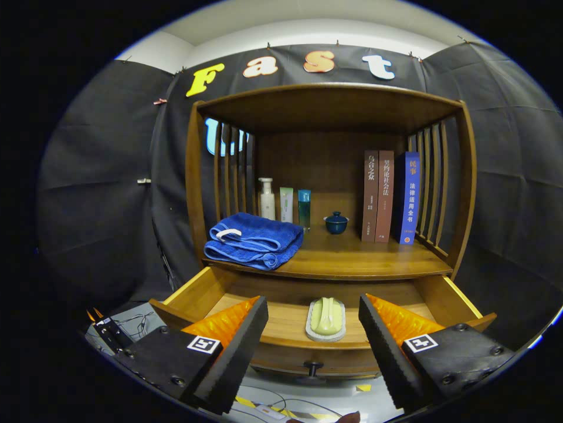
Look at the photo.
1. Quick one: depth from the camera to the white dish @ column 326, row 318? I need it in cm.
28.3 cm
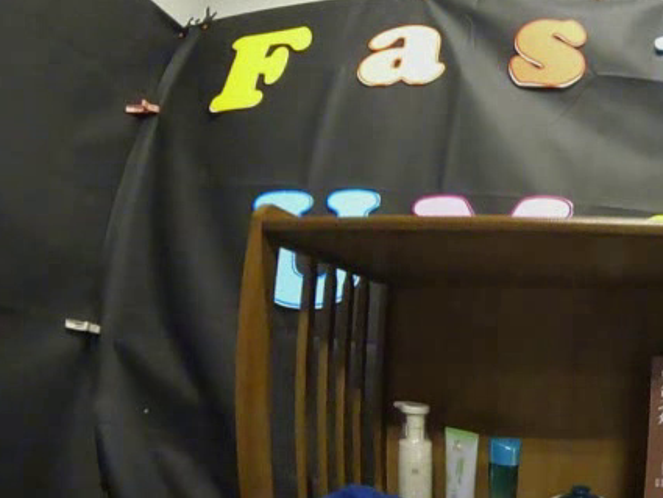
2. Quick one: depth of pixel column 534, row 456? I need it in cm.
60.0 cm
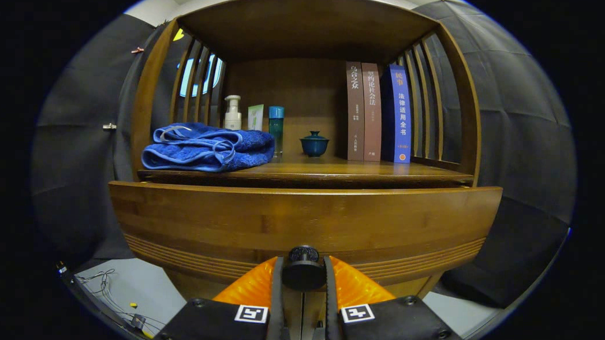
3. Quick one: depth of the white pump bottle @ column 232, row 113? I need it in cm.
43.5 cm
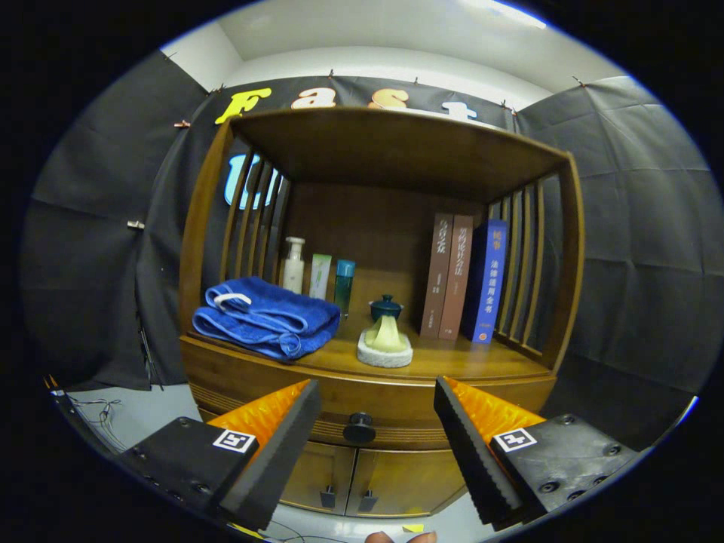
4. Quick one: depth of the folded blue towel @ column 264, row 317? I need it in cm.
29.9 cm
